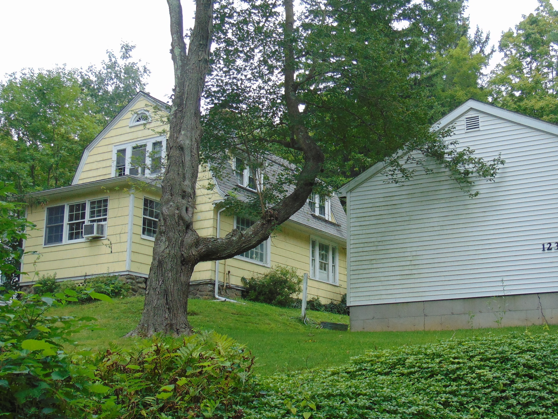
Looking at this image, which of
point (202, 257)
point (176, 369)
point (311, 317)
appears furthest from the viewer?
point (311, 317)

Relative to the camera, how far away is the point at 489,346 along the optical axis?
776 cm

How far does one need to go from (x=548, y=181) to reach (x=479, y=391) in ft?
33.6

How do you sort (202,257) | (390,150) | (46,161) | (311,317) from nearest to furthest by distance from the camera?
(202,257) → (390,150) → (311,317) → (46,161)

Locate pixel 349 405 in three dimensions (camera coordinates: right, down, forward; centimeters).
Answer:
(59, 165, 538)

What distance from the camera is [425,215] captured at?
54.2ft

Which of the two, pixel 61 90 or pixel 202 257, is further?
pixel 61 90

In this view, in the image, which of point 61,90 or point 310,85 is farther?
point 61,90

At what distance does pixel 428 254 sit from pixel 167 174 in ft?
24.2

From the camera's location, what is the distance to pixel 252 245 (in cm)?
1370

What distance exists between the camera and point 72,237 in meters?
20.8

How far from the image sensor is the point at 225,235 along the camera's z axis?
20672 millimetres

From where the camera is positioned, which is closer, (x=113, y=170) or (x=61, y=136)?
(x=113, y=170)

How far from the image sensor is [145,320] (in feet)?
37.2

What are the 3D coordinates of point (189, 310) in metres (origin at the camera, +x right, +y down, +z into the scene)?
(-2.25, 2.55, 16.39)

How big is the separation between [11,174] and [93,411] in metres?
22.5

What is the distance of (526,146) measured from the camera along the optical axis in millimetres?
15612

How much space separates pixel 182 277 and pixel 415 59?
28.0 feet

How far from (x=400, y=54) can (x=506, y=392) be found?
1060 cm

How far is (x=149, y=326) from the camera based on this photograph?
36.8ft

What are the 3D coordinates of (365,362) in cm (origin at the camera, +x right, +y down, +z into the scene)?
(102, 180, 751)

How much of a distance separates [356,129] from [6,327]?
13.4 meters

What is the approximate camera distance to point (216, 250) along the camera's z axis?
41.3 ft
